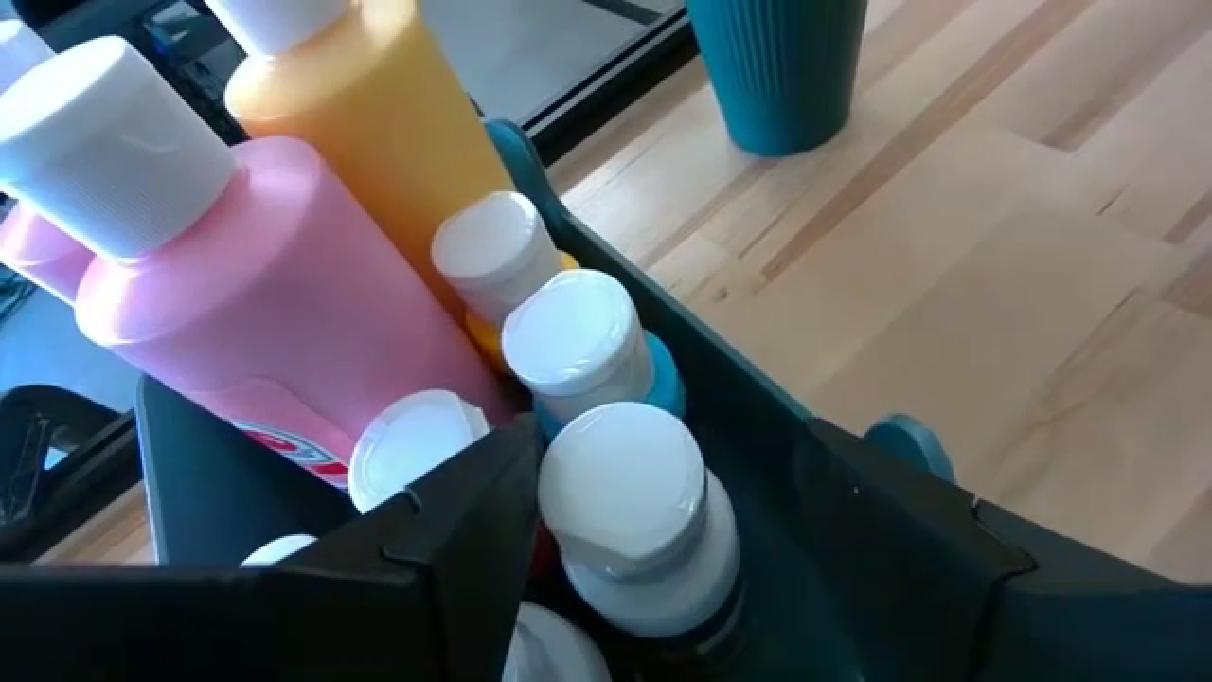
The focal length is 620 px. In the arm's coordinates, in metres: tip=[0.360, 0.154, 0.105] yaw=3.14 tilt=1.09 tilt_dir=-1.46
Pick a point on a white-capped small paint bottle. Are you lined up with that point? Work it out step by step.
White-capped small paint bottle: at (635, 512)
Going straight down, the gripper lands at: (666, 452)
Gap right in the image ≈ -0.005 m
Gap up in the image ≈ -0.015 m
Image right, in the arm's axes = (cos(yaw), sin(yaw)) = (cos(3.14), sin(3.14)) = (-1.000, 0.002)
Image up, in the arm's axes = (-sin(yaw), cos(yaw)) = (-0.002, -1.000)
Move = gap right × image right + gap up × image up = -0.005 × (-1.000, 0.002) + (-0.015) × (-0.002, -1.000) = (0.005, 0.015) m
Goal = tip + move = (0.360, 0.154) + (0.005, 0.015) = (0.365, 0.169) m
Distance to move = √(0.005² + 0.015²) = 0.016 m
Lined up (within 0.02 m)? 0.016 < 0.02, so yes
